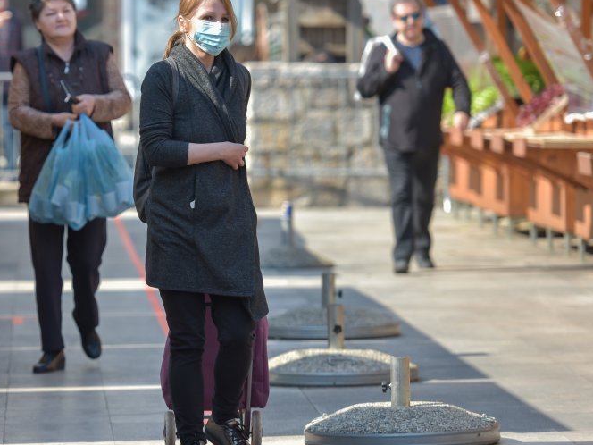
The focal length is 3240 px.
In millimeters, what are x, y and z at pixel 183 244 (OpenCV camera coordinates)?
(-377, 73, 10811)

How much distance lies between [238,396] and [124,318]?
7.82m

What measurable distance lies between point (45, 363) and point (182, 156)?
479 cm

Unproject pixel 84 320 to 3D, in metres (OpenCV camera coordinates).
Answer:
(-1.03, 0.47, 15.66)

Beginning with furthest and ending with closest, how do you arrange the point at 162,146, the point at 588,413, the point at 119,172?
1. the point at 119,172
2. the point at 588,413
3. the point at 162,146

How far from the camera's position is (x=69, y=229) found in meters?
15.4

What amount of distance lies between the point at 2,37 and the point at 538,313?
16.5 m

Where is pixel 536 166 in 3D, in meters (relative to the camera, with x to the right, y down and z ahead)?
(1.79, -0.42, 24.24)

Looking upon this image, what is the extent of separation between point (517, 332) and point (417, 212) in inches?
228

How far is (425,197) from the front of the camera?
23084 millimetres

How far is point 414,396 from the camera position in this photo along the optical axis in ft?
45.4

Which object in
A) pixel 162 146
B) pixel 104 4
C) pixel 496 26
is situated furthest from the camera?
pixel 104 4

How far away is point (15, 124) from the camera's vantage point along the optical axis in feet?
49.6

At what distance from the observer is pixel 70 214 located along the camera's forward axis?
14.9m

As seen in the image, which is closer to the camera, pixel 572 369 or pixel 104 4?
pixel 572 369

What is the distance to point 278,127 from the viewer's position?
33.5m

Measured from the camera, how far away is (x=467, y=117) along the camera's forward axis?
22.6 metres

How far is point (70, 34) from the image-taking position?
1533 cm

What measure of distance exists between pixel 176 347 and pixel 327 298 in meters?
5.90

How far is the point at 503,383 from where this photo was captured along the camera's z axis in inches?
569

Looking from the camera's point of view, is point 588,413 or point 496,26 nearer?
point 588,413

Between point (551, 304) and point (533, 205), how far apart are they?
6419 mm

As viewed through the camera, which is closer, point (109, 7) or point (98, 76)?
point (98, 76)
